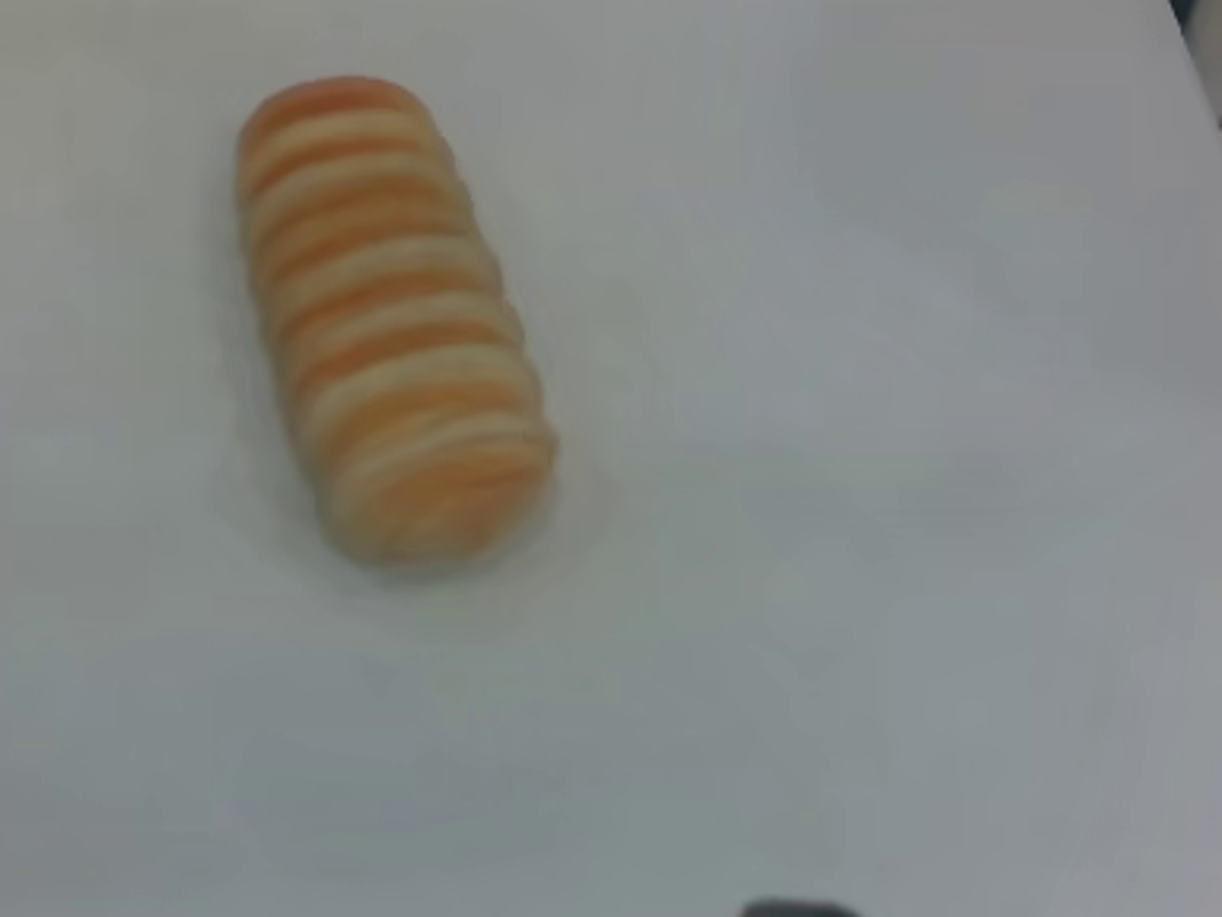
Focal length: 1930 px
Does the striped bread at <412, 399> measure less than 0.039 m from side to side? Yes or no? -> No.
